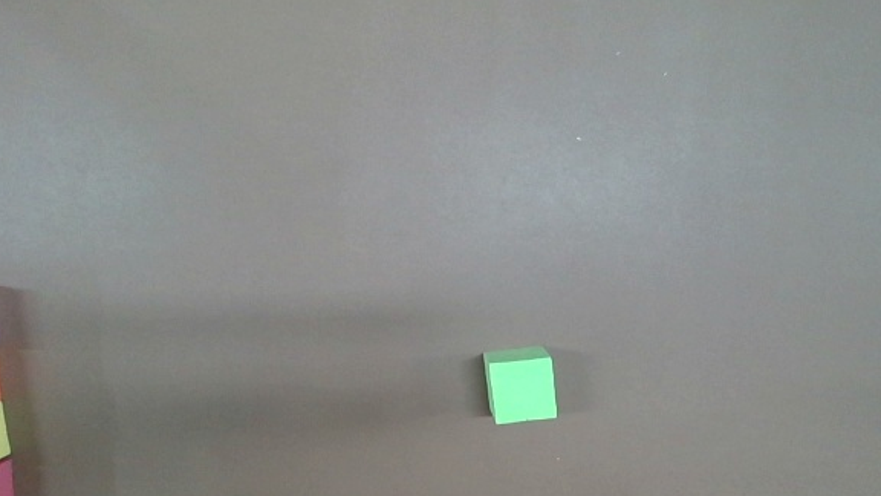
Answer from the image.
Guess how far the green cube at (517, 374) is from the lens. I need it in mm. It's roughly 556 millimetres from the lens.
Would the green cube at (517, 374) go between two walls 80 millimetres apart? Yes.
